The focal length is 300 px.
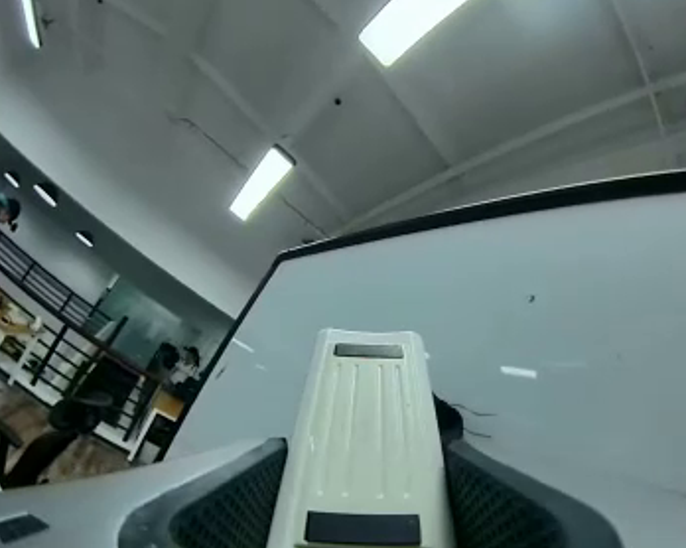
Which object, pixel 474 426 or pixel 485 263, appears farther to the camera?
pixel 485 263

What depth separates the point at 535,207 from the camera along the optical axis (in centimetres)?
20.7

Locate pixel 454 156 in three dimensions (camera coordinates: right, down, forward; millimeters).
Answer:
(890, -966, 2257)

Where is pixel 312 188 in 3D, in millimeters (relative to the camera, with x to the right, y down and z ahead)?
(-368, -1027, 3513)

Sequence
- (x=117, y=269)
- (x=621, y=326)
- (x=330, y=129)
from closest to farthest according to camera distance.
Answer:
1. (x=621, y=326)
2. (x=330, y=129)
3. (x=117, y=269)

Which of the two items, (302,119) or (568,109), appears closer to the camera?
(568,109)

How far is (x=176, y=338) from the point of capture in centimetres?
495.0

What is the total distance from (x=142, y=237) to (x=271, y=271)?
13.970 feet

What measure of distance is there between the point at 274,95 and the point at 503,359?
319.5 cm

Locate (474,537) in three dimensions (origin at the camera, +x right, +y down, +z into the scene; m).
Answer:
(0.036, 0.072, 0.059)

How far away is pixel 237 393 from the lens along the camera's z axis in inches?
12.33

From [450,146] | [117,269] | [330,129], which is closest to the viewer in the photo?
[450,146]

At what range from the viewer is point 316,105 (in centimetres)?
258.9

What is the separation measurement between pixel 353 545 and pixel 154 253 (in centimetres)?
466.0

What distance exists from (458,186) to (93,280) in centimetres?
583.5

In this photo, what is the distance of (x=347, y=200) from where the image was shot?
134.64 inches

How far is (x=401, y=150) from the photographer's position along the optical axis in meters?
2.560

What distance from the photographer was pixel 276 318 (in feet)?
1.206

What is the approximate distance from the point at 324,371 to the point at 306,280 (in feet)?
0.919

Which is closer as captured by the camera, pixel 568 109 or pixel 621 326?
pixel 621 326

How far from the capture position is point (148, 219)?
3759 mm

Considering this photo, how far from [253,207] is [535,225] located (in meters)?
2.808

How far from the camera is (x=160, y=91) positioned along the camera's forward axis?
309.8cm
